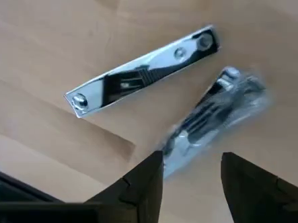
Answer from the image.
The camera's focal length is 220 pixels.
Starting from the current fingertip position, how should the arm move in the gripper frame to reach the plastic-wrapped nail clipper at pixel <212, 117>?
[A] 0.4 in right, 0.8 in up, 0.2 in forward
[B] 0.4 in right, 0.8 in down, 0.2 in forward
[A]
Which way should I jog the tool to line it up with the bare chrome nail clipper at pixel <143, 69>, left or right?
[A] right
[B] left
[B]
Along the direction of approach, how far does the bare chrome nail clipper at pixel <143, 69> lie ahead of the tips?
0.3 in
